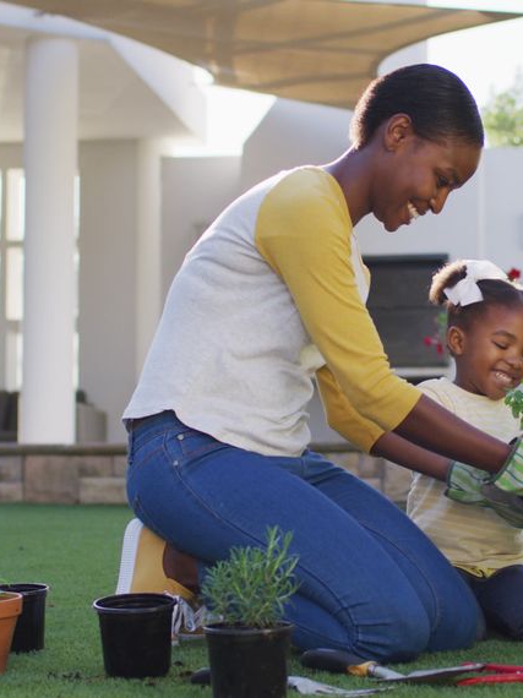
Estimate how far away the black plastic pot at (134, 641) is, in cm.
244.9
